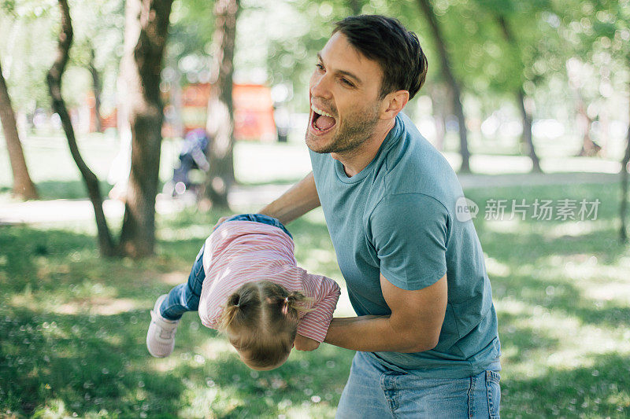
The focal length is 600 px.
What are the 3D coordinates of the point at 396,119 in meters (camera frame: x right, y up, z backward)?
(0.31, 0.34, -2.28)

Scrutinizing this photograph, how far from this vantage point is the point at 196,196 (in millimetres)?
12430

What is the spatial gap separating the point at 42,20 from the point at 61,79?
80 cm

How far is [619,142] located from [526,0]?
35.4 m

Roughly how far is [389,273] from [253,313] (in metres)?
0.49

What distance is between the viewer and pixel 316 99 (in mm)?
2184

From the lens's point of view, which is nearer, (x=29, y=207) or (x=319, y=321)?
(x=319, y=321)

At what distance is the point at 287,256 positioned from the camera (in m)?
2.40

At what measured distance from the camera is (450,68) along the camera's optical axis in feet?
64.5

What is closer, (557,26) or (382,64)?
(382,64)

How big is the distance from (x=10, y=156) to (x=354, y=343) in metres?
6.08

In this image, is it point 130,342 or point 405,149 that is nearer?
point 405,149

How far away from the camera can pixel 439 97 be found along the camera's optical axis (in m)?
41.0

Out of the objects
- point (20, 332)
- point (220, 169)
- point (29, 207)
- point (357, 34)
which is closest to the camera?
point (357, 34)

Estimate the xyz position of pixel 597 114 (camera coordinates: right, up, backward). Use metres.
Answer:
(20.68, 6.98, -44.22)

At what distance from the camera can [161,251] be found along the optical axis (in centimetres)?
802

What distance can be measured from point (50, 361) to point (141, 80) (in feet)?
13.1

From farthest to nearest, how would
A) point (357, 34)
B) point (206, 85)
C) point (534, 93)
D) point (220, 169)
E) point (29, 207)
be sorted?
point (206, 85)
point (534, 93)
point (220, 169)
point (29, 207)
point (357, 34)

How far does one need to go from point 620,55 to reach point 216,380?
28.7ft

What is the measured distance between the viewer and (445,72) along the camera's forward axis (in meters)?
19.6

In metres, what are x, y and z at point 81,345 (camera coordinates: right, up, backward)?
(-1.88, -1.09, -4.85)

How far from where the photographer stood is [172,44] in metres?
31.2

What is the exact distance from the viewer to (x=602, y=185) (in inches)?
681
